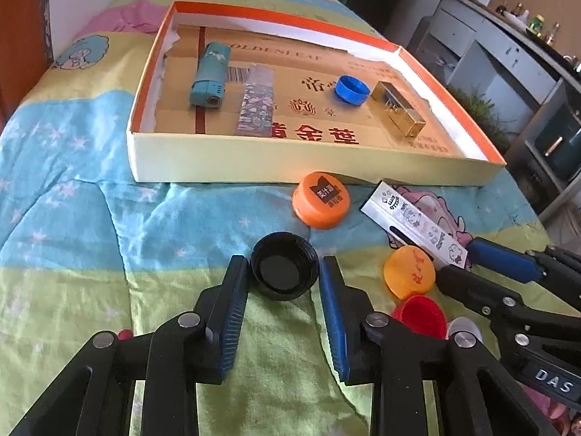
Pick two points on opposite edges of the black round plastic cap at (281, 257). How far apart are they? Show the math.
Real size ≈ 3.0 cm
Edge pixels: (272, 233), (297, 297)
Size in pixels = √((297 - 272)² + (297 - 233)²) = 69 px
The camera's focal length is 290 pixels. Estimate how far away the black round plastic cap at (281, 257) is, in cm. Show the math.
Distance from the camera = focal length · real size / size in pixels = 290 · 3.0 / 69 = 12.6 cm
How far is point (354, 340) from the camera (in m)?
0.071
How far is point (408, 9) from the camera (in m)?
2.004
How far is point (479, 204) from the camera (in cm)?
21.9
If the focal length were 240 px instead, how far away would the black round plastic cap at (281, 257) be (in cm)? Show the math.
Distance from the camera = focal length · real size / size in pixels = 240 · 3.0 / 69 = 10.4 cm
